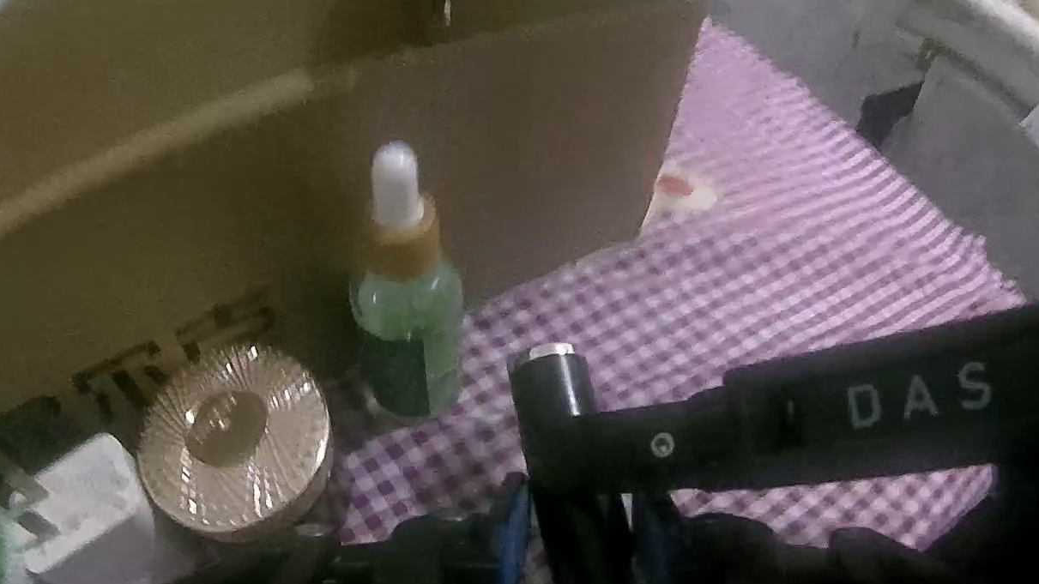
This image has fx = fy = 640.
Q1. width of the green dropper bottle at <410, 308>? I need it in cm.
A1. 2.9 centimeters.

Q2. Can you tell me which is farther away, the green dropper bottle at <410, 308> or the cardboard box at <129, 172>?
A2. The green dropper bottle.

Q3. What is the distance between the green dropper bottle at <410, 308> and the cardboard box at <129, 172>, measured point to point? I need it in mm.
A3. 85 millimeters.

